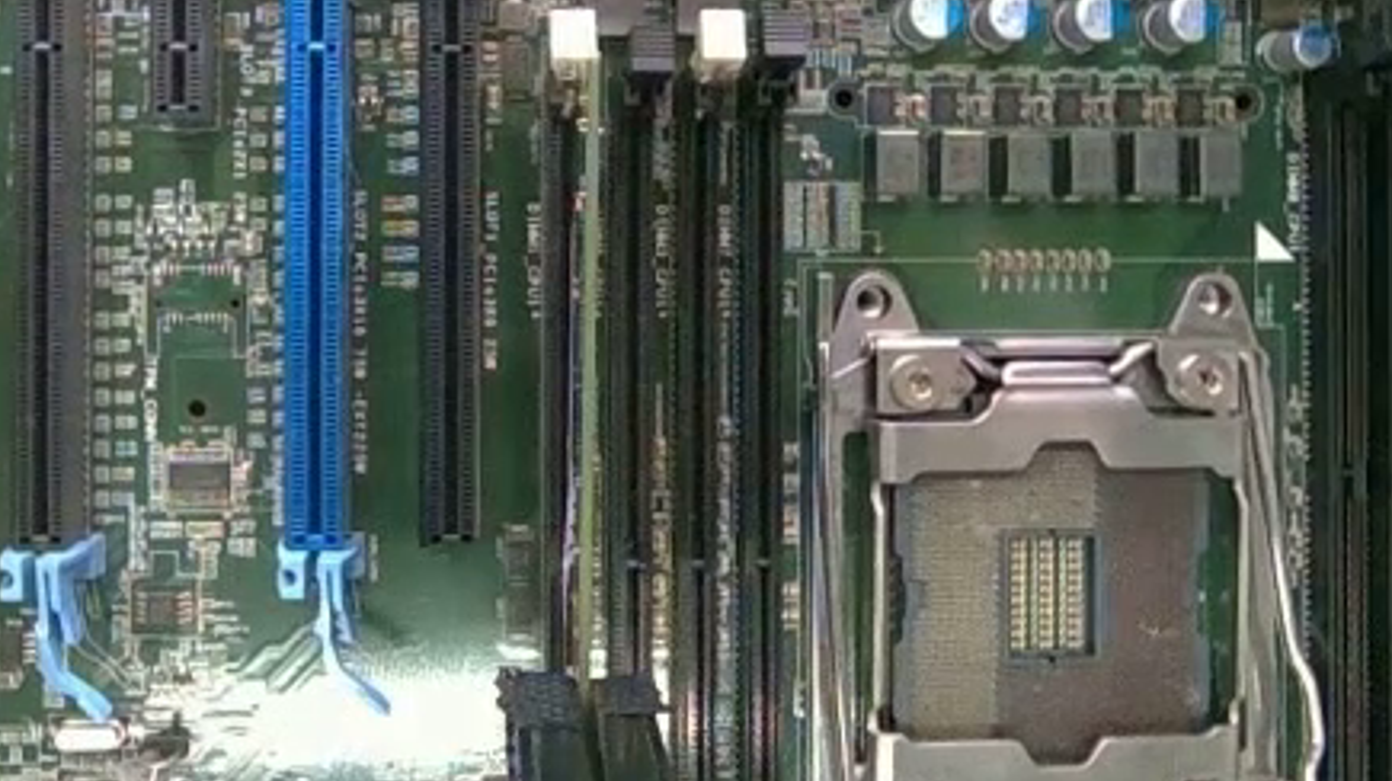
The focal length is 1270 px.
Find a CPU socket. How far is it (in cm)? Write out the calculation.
Pixel: (1057, 584)
Endpoints: (807, 589), (1290, 594)
Apparent size = sqrt((1290 - 807)**2 + (594 - 589)**2) = 483 px
True size ~ 7.8 cm
Distance = focal length * true size / apparent size = 1270 * 7.8 / 483 = 20.5 cm
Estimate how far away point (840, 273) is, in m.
0.201
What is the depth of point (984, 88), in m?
0.202
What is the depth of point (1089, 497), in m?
0.199
